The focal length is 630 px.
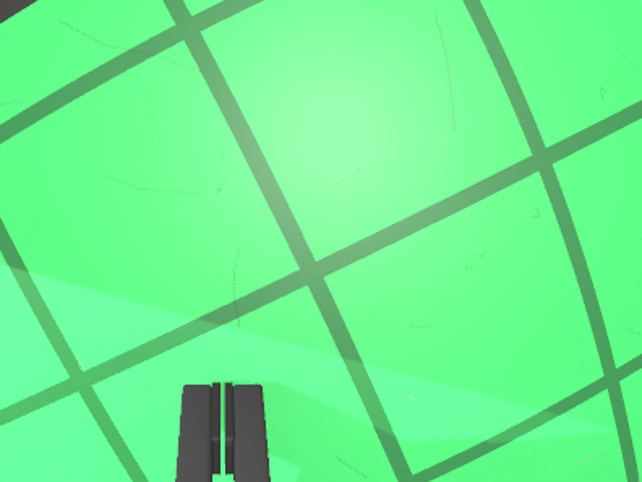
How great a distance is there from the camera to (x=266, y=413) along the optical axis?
4.95 inches

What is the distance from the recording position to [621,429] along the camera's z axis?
0.445ft

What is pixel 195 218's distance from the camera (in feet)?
0.39

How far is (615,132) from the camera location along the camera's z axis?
12.4 centimetres

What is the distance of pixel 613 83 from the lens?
0.12 metres

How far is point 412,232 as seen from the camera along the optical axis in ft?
0.40

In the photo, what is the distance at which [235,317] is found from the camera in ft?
0.40
